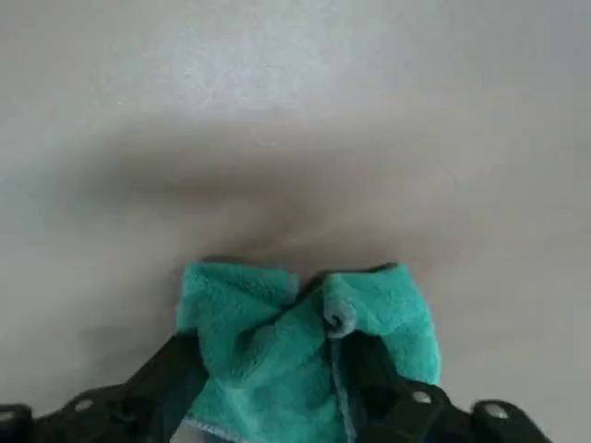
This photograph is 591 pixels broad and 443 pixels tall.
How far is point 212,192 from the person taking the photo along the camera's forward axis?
146 mm

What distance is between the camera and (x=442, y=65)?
0.145 metres

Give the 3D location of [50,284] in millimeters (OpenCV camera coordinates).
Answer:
(-103, 25, 147)

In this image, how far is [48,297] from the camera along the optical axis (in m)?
0.148

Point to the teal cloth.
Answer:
(305, 351)

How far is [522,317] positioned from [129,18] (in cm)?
22.1

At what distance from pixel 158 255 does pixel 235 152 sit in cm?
5.4

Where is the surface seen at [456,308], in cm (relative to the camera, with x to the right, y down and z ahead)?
(7.8, 4.1, 17.6)

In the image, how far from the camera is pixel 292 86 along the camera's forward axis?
5.47 inches

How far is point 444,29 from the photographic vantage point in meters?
0.141

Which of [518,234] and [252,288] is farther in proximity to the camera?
[518,234]

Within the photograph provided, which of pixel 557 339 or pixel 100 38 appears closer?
pixel 100 38

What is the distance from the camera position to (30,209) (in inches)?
5.43

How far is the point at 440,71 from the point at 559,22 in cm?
5.4

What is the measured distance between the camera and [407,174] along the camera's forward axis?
0.155m

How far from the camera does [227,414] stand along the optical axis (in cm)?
14.0

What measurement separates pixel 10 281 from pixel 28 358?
0.036m

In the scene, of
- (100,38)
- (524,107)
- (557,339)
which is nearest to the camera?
(100,38)
